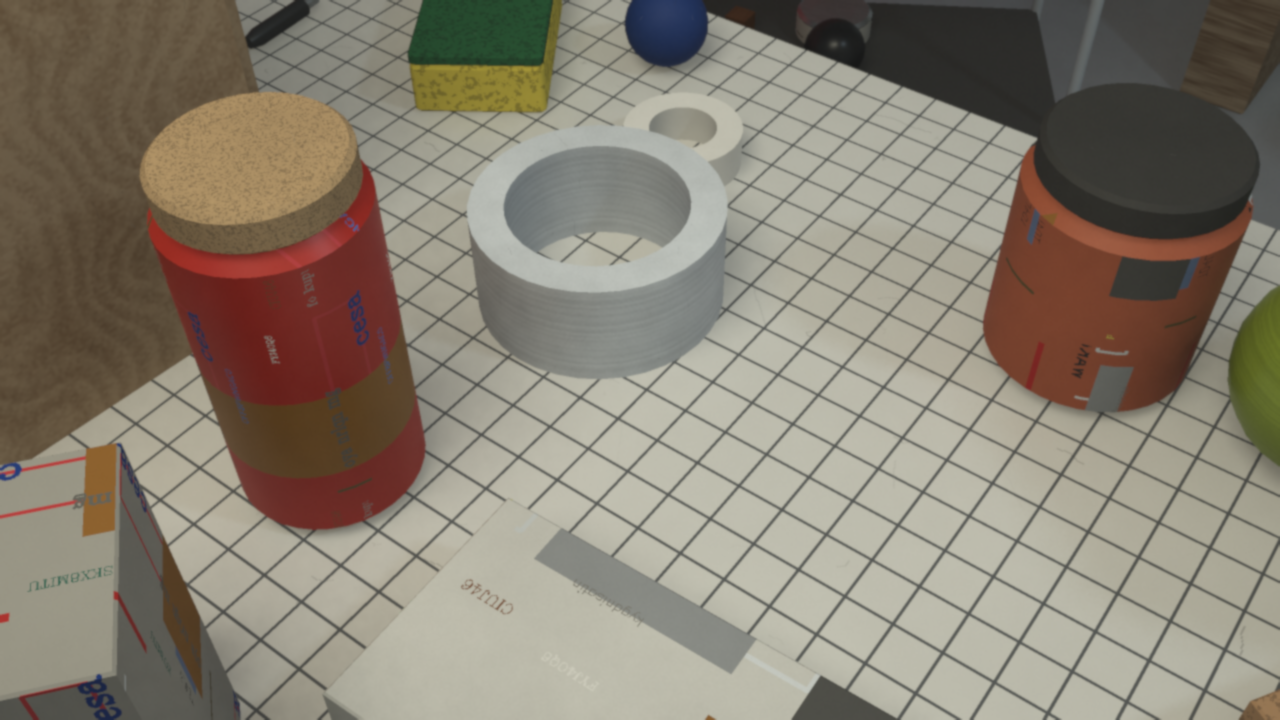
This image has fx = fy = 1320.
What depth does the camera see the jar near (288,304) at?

Roughly 39.5 centimeters.

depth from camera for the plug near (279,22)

Roughly 70.2 centimeters.

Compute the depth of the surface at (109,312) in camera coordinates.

Roughly 50.1 centimeters.

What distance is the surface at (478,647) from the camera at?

Roughly 40.1 centimeters.

